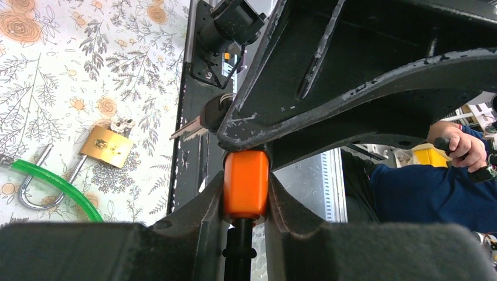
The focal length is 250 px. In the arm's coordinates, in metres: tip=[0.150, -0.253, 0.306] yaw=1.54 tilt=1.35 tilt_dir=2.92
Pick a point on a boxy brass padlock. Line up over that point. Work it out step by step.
Boxy brass padlock: at (108, 146)
Going straight down, the gripper lands at: (109, 218)
Offset right in the picture ≈ -0.028 m
Offset up in the picture ≈ 0.095 m
Picture right, in the arm's axes = (cos(yaw), sin(yaw)) = (cos(1.54), sin(1.54)) = (0.031, 1.000)
Picture up, in the arm's axes = (-sin(yaw), cos(yaw)) = (-1.000, 0.031)
Move = offset right × picture right + offset up × picture up = -0.028 × (0.031, 1.000) + 0.095 × (-1.000, 0.031) = (-0.096, -0.025) m
New position = tip + move = (0.150, -0.253) + (-0.096, -0.025) = (0.054, -0.278) m
Length of the move = √((-0.096)² + (-0.025)²) = 0.099 m
Lined up before the move (within 0.02 m)? 0.099 ≥ 0.02, so no
